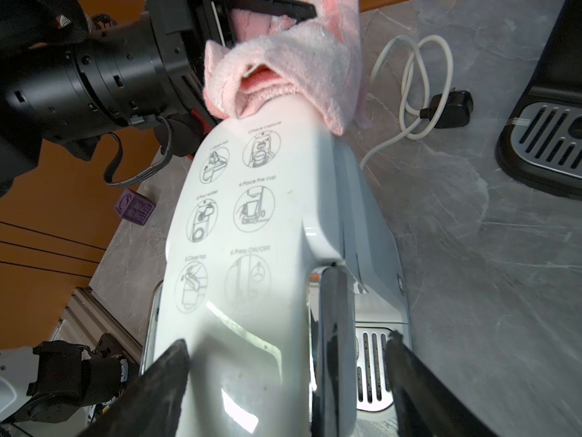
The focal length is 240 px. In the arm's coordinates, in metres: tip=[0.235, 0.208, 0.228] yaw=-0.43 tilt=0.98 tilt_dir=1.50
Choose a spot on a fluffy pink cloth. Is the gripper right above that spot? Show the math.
Fluffy pink cloth: pixel (284, 58)
Going straight down, the gripper lands at: (289, 353)
Offset right in the picture ≈ 0.010 m (as if seen from straight overhead; perspective puts the point's pixel left of the landing spot)
Offset up in the picture ≈ 0.123 m
Picture right, in the arm's axes = (cos(yaw), sin(yaw)) = (cos(-0.43), sin(-0.43)) = (0.909, -0.417)
Picture up, in the arm's axes = (-sin(yaw), cos(yaw)) = (0.417, 0.909)
Move = offset right · picture right + offset up · picture up = 0.010 · (0.909, -0.417) + 0.123 · (0.417, 0.909) = (0.060, 0.108) m
New position = tip + move = (0.235, 0.208) + (0.060, 0.108) = (0.295, 0.316) m
Distance to move = √(0.060² + 0.108²) = 0.124 m
Lined up (within 0.02 m)? 0.124 ≥ 0.02, so no
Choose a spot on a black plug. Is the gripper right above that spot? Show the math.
Black plug: pixel (454, 117)
Going straight down, the gripper lands at: (289, 353)
Offset right in the picture ≈ 0.126 m
Offset up in the picture ≈ 0.244 m
Picture right, in the arm's axes = (cos(yaw), sin(yaw)) = (cos(-0.43), sin(-0.43)) = (0.909, -0.417)
Picture up, in the arm's axes = (-sin(yaw), cos(yaw)) = (0.417, 0.909)
Move = offset right · picture right + offset up · picture up = 0.126 · (0.909, -0.417) + 0.244 · (0.417, 0.909) = (0.216, 0.169) m
New position = tip + move = (0.235, 0.208) + (0.216, 0.169) = (0.451, 0.377) m
Distance to move = √(0.216² + 0.169²) = 0.274 m
Lined up (within 0.02 m)? 0.274 ≥ 0.02, so no
